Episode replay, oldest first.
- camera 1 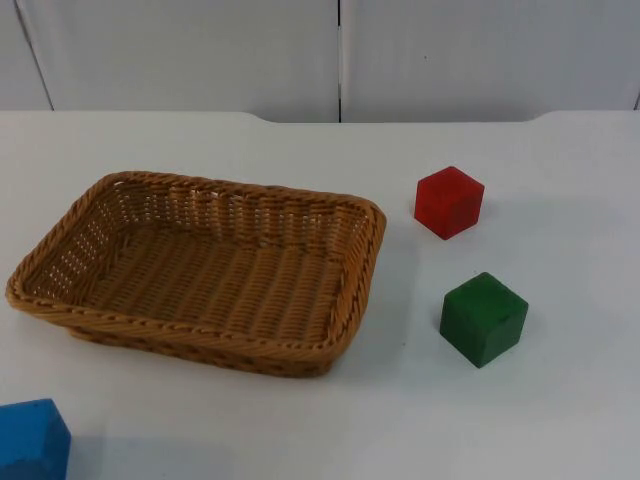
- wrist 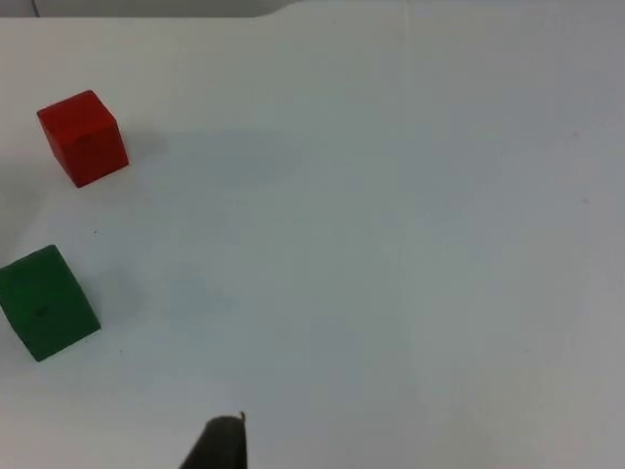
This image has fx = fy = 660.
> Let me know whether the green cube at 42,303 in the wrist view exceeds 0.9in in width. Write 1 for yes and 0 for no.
1
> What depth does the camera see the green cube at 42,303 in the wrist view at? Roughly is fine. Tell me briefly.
The green cube at 42,303 in the wrist view sits about 17in away.
